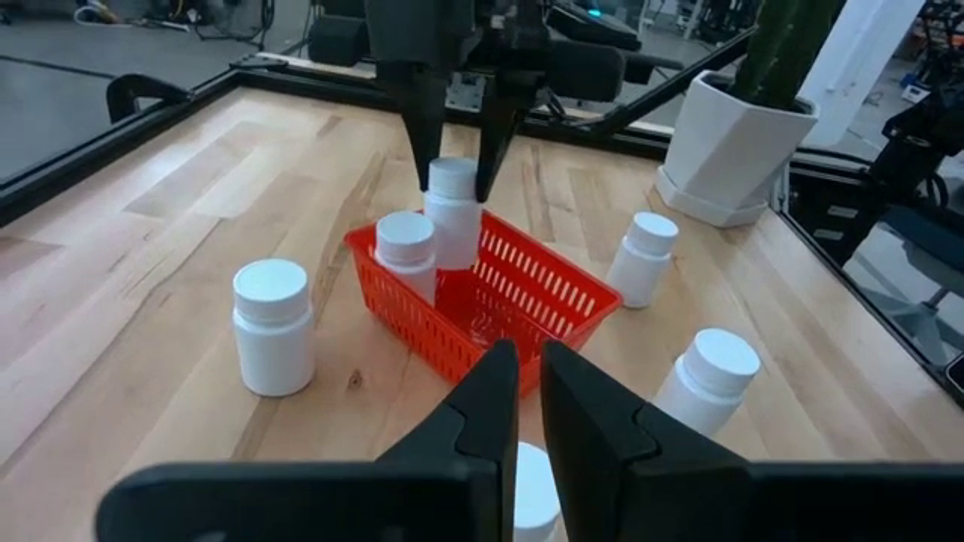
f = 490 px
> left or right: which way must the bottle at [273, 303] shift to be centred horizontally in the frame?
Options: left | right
right
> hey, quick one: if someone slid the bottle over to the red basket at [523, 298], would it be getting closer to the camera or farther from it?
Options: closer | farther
farther
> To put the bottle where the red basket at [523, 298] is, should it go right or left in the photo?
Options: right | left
right
